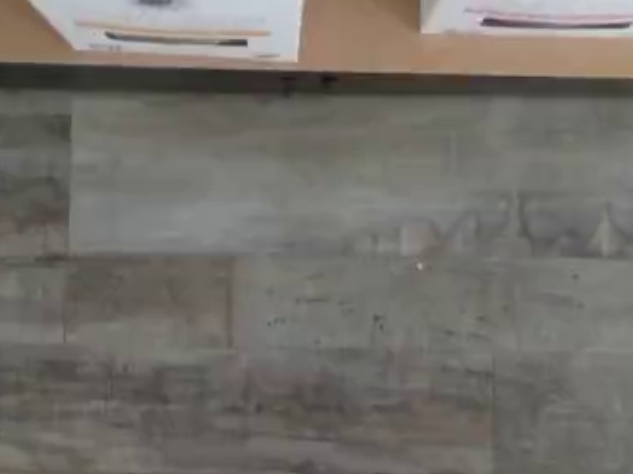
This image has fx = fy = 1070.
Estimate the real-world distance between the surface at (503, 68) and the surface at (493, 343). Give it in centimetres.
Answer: Around 15.9 centimetres.
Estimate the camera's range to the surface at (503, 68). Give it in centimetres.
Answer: Around 56.5 centimetres.
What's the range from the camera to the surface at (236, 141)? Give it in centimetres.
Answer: Around 62.9 centimetres.
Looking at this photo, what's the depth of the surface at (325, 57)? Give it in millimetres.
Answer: Around 561 millimetres.
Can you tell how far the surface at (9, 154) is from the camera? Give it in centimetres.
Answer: Around 62.6 centimetres.
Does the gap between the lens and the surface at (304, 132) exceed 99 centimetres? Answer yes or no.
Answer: No.
